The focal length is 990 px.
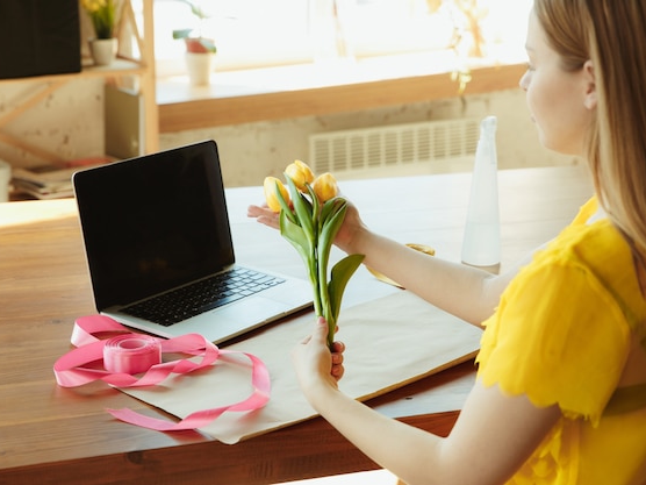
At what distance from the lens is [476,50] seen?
3.85 m

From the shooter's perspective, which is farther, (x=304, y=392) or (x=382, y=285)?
(x=382, y=285)

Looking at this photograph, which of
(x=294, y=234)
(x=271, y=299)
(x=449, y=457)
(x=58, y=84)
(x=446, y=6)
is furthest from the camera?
(x=446, y=6)

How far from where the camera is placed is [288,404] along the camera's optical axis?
1173 mm

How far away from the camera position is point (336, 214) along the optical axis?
1.21 metres

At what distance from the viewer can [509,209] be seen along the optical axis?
192 centimetres

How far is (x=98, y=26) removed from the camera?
3026mm

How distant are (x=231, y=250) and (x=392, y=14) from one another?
2.57 meters

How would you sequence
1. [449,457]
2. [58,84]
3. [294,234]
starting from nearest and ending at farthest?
1. [449,457]
2. [294,234]
3. [58,84]

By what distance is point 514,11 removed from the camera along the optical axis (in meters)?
4.11

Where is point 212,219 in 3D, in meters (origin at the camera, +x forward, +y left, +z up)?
(1.58, 0.18, 0.04)

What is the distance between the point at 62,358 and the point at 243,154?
2.34 metres

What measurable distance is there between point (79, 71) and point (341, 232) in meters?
1.76

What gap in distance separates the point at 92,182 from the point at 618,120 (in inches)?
30.8

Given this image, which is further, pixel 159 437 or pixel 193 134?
pixel 193 134

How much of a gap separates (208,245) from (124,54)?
1.84m

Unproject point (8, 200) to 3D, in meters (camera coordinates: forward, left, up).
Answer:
(2.99, 0.94, 0.13)

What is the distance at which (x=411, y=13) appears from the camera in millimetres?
3977

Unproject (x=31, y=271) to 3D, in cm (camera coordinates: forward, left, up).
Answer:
(161, 47, -5)

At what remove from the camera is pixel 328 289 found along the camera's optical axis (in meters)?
1.20

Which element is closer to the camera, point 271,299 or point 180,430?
point 180,430

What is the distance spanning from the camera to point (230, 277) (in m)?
1.56

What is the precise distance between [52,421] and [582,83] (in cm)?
69
